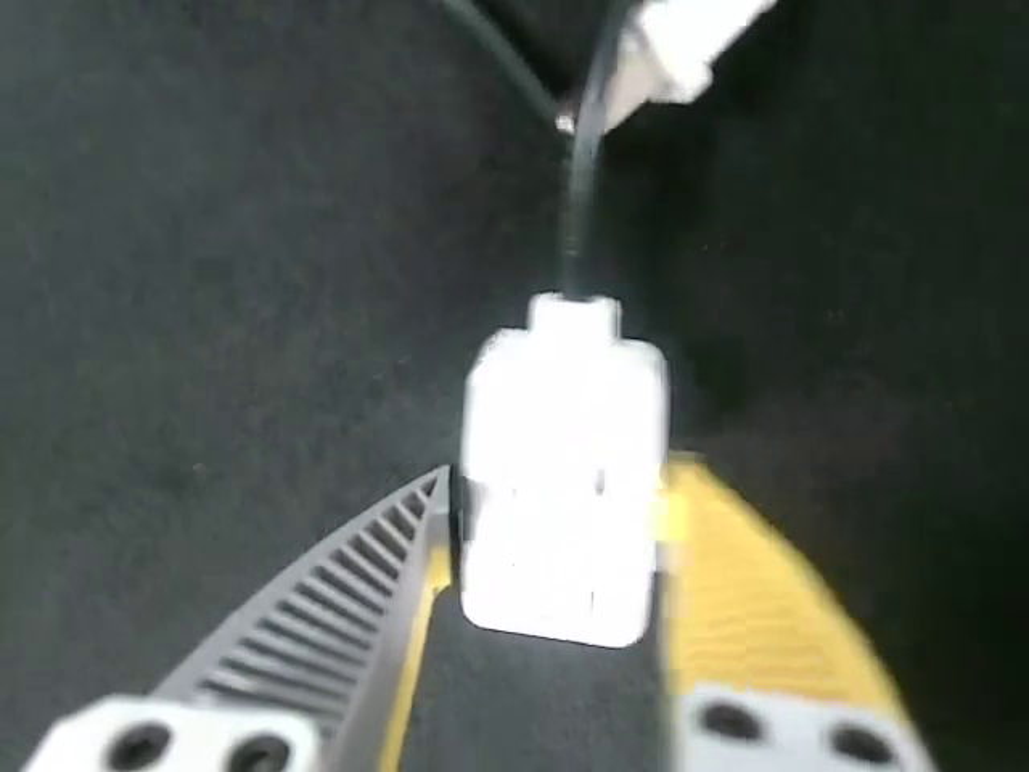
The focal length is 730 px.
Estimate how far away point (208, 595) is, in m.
0.158
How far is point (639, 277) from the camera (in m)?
0.129
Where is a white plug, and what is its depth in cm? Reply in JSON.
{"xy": [566, 401], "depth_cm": 11.4}
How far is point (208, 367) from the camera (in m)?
0.144
